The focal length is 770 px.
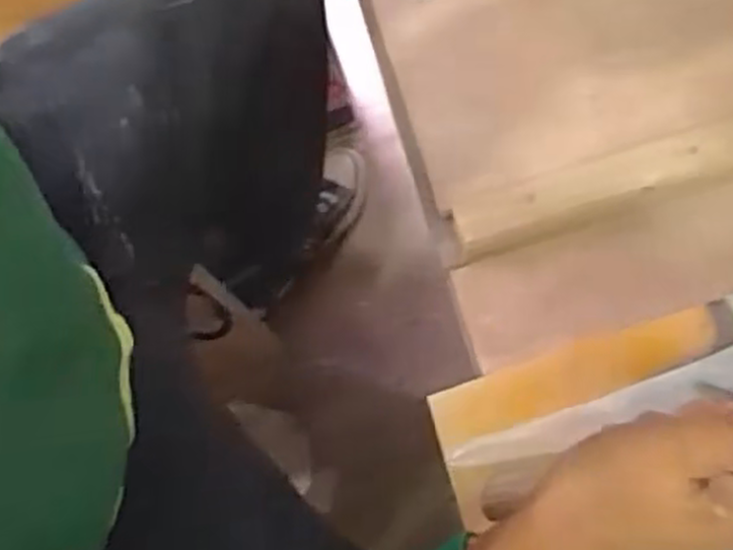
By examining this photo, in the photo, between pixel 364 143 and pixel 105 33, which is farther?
pixel 364 143

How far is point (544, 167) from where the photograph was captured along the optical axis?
1.887 feet

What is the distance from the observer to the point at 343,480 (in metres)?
0.937

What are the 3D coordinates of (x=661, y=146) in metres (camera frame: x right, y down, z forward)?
(0.226, -0.098, 0.556)

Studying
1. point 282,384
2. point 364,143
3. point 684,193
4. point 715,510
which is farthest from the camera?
point 364,143

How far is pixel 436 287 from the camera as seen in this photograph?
1021 mm

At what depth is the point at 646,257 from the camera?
552 millimetres

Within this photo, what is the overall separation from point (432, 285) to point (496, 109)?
0.441m

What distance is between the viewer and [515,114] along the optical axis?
0.602 m

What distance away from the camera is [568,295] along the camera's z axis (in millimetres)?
561

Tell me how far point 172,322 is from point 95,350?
0.532 feet

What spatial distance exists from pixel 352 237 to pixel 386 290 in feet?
0.298

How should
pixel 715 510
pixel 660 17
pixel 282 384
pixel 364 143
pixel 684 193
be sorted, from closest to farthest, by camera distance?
pixel 715 510 < pixel 684 193 < pixel 660 17 < pixel 282 384 < pixel 364 143

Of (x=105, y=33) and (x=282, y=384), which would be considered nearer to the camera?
(x=105, y=33)

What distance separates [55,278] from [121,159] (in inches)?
9.81

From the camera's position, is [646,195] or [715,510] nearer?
[715,510]

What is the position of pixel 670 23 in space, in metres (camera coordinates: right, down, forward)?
(0.255, -0.211, 0.601)

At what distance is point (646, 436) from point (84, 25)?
0.508 meters

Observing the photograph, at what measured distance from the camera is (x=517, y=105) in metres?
0.604

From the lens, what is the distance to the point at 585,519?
13.00 inches

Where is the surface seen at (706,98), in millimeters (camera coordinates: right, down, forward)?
(268, -138, 565)

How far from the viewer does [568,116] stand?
59.1 centimetres

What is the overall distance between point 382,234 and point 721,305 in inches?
23.20
